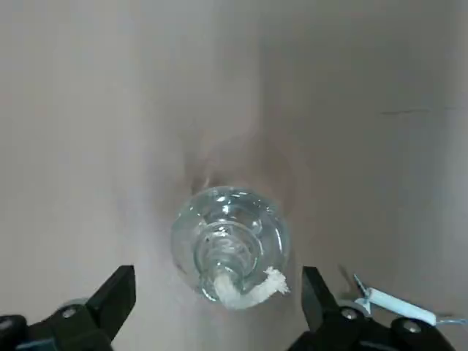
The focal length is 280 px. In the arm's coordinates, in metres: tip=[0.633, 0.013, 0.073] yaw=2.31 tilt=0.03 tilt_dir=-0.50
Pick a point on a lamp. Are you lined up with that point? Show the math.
Lamp: at (230, 244)
Where the gripper would land: (222, 260)
Offset right in the picture: about 0.004 m
Offset up in the picture: about 0.004 m
Picture right, in the arm's axes = (cos(yaw), sin(yaw)) = (cos(2.31), sin(2.31)) = (-0.674, 0.739)
Picture up, in the arm's axes = (-sin(yaw), cos(yaw)) = (-0.739, -0.674)
Move = offset right * picture right + offset up * picture up = 0.004 * (-0.674, 0.739) + 0.004 * (-0.739, -0.674) = (-0.006, 0.000) m
Goal = tip + move = (0.633, 0.013) + (-0.006, 0.000) = (0.627, 0.013) m
Distance to move = sqrt((-0.006)^2 + 0.000^2) = 0.006 m
Lined up (within 0.02 m)? 0.006 < 0.02, so yes
